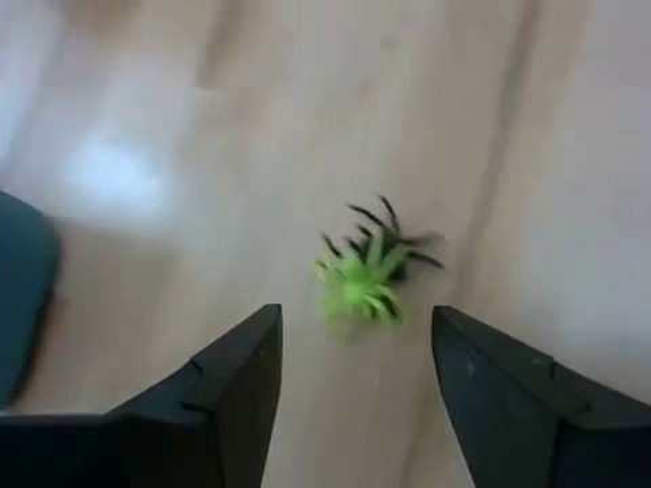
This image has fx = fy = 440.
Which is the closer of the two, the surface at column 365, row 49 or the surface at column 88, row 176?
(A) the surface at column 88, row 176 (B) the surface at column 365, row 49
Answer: B
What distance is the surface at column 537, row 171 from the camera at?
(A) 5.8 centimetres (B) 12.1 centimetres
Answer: B
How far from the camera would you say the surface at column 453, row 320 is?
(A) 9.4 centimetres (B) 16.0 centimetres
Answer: A
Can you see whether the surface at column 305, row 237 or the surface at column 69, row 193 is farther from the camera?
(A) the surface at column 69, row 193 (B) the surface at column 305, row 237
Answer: A
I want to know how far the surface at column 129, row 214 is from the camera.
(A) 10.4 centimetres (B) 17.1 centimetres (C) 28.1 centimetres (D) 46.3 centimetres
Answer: B
